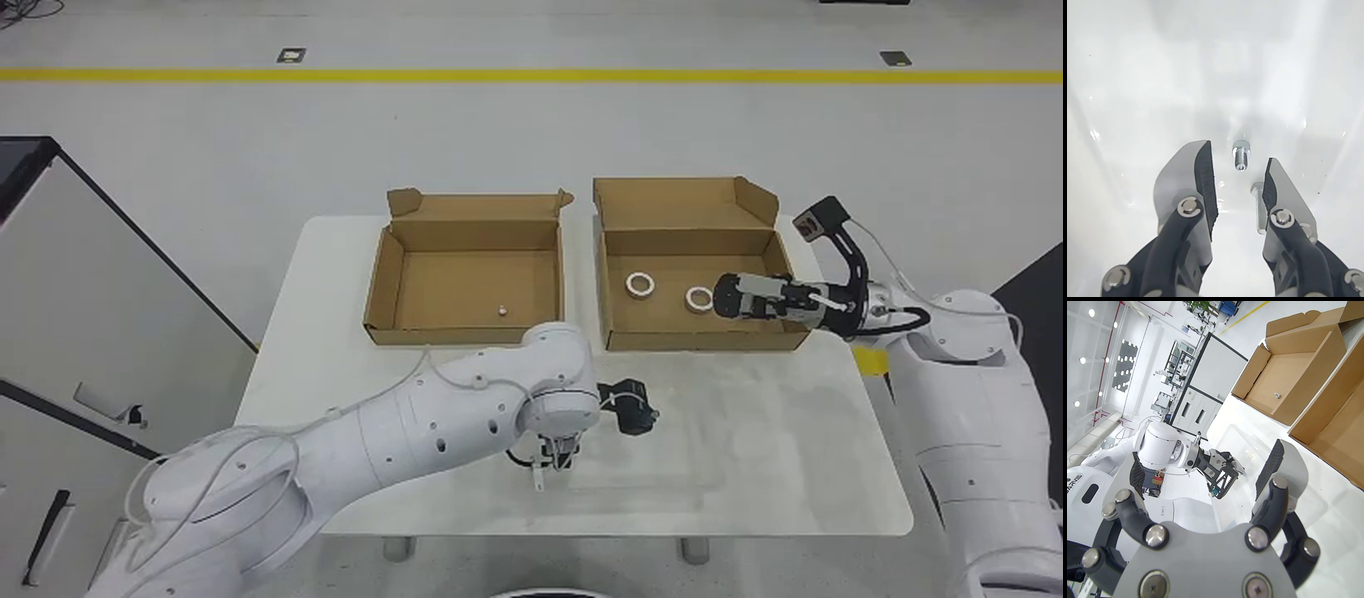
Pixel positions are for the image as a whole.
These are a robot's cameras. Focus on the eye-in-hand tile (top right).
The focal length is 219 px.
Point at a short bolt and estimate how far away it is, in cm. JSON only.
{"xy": [1240, 152], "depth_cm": 14.2}
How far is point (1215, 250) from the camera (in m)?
0.241
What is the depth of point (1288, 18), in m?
0.099
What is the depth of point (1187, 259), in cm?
7.7
